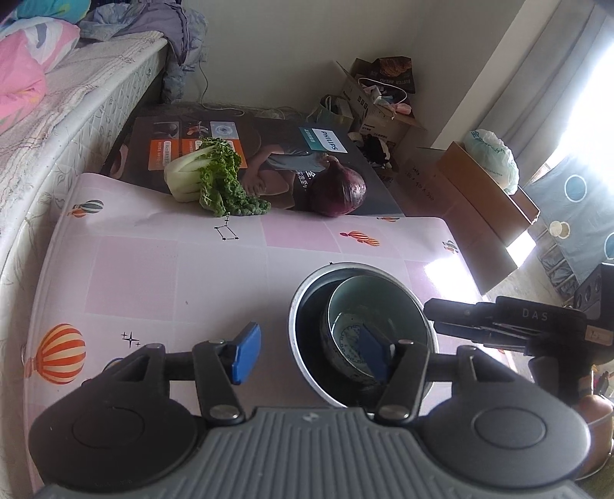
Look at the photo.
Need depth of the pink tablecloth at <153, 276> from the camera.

0.28 m

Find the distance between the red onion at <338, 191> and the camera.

0.45 m

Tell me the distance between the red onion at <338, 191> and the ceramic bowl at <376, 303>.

0.21 m

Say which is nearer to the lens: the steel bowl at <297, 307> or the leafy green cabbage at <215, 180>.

the steel bowl

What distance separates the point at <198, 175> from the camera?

0.37 m

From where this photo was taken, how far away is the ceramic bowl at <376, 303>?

0.31 m

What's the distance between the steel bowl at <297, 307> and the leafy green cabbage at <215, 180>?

0.24 m

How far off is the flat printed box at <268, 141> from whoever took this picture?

0.59 m

